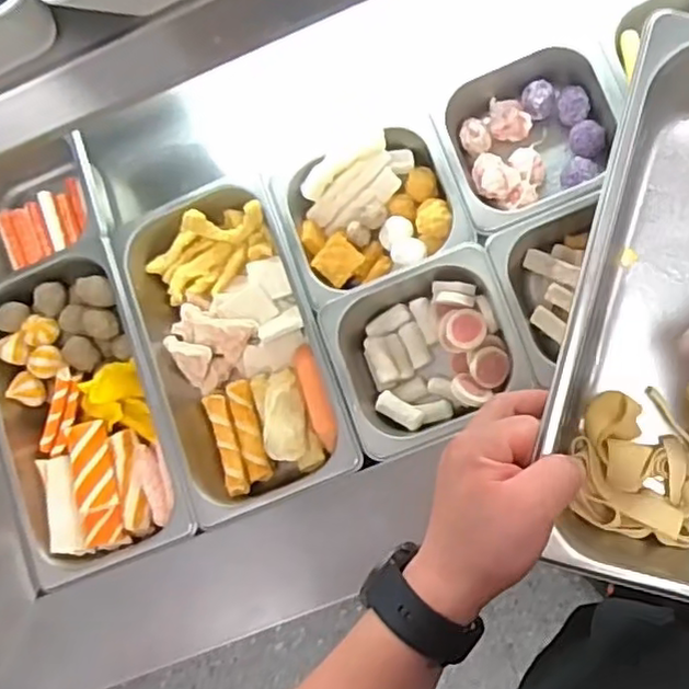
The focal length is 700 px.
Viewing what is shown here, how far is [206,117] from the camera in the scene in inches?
36.84

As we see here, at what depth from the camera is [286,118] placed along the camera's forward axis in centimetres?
95.3

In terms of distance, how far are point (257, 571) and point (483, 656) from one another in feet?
2.809

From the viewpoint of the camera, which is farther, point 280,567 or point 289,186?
point 289,186

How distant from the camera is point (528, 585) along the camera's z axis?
1332 mm

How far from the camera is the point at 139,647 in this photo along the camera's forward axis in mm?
734

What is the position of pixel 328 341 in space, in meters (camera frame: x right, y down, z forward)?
(-0.006, 0.000, 0.691)

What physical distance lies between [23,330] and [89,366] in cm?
7.4

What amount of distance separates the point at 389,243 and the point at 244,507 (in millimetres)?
292

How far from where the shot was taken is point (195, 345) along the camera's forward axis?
76.5cm

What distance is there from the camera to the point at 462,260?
2.164 feet

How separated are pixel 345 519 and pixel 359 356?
0.160 m

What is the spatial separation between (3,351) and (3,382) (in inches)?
1.35

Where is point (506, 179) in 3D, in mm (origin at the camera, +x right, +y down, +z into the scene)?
(166, -160, 680)

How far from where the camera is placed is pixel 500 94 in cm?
71.7

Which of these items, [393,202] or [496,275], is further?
[393,202]

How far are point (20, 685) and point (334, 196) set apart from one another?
58.0cm

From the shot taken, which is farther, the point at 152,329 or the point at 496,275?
the point at 152,329

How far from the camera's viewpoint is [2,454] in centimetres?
80.4

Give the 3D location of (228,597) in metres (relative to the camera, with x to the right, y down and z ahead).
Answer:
(-0.102, 0.247, 0.699)

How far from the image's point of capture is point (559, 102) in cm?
69.7
